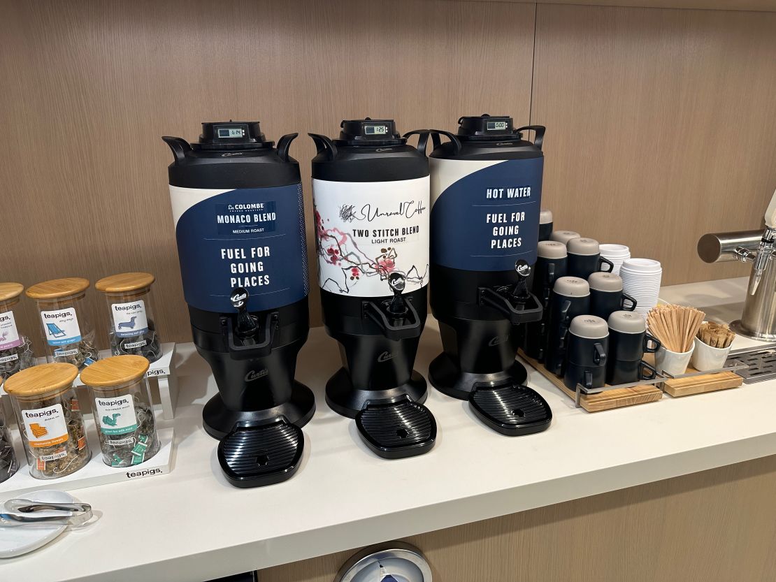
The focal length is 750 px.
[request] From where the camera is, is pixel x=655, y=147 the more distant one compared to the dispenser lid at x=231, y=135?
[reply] Yep
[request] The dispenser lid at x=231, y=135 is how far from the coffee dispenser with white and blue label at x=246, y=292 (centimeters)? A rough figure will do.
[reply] 23
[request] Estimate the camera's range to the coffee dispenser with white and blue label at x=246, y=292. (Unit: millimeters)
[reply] 1117
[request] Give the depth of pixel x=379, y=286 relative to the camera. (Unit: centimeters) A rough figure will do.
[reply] 118
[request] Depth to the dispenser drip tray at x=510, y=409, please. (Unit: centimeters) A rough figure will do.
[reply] 125
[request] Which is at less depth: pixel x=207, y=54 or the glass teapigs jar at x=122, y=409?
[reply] glass teapigs jar at x=122, y=409
